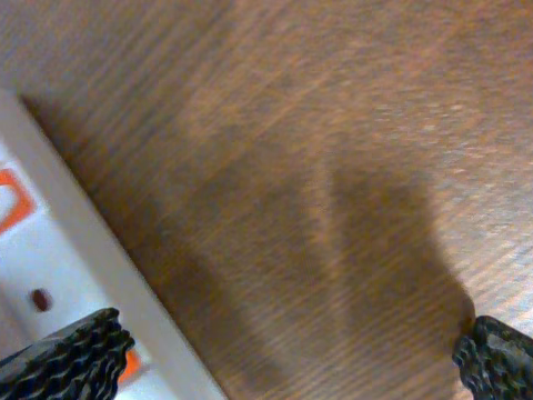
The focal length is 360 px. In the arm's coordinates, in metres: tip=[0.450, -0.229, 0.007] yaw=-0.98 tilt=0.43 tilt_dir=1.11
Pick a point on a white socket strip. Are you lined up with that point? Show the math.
White socket strip: pixel (30, 240)
Spot straight below the gripper: (307, 312)
Gap right in the image: about -0.075 m
Gap up in the image: about 0.023 m
Image right, in the arm's axes = (cos(yaw), sin(yaw)) = (cos(-0.98), sin(-0.98)) = (0.557, -0.830)
Image up, in the arm's axes = (-sin(yaw), cos(yaw)) = (0.830, 0.557)
Move = gap right * image right + gap up * image up = -0.075 * (0.557, -0.830) + 0.023 * (0.830, 0.557) = (-0.023, 0.075) m
New position = tip + move = (0.450, -0.229) + (-0.023, 0.075) = (0.427, -0.154) m
Length of the move = sqrt((-0.023)^2 + 0.075^2) = 0.078 m
Lined up (within 0.02 m)? 0.078 >= 0.02, so no
